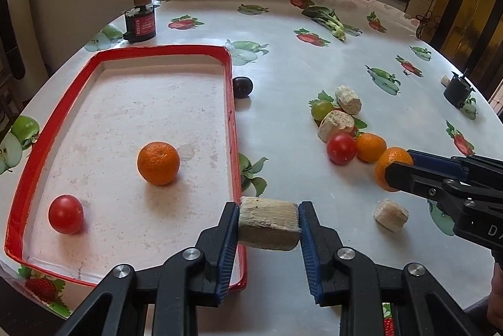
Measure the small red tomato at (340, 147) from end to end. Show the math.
Real span ≈ 3.1 cm
Opposite edges: (331, 136), (351, 160)
Span in the image = √((351 - 331)² + (160 - 136)²) = 31 px
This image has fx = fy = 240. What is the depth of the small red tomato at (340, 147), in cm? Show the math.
Distance from the camera = focal length · real span / span in the image = 240 · 3.1 / 31 = 24.0 cm
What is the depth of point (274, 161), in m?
0.231
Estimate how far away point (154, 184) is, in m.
0.188
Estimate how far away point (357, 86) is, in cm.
35.8
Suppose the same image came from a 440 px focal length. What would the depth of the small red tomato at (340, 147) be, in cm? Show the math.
Distance from the camera = focal length · real span / span in the image = 440 · 3.1 / 31 = 44.0 cm
